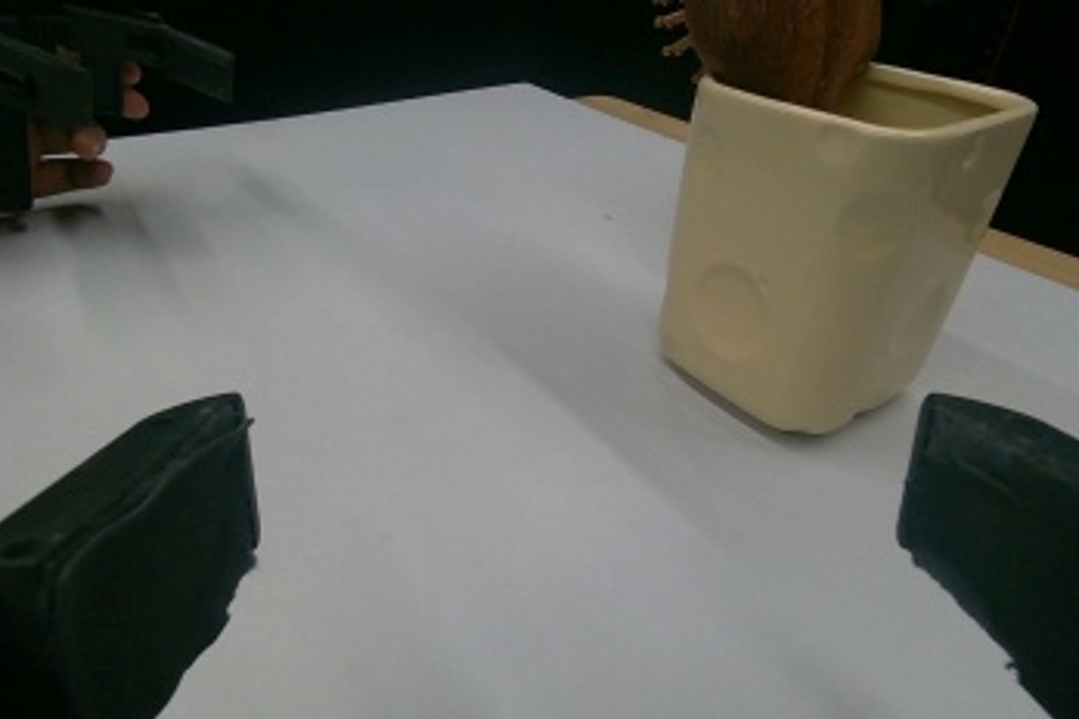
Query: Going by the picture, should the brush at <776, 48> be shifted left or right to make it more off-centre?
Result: right
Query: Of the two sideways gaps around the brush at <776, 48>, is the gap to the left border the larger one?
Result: yes
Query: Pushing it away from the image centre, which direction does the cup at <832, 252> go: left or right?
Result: right
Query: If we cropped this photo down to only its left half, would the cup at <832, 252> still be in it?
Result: no
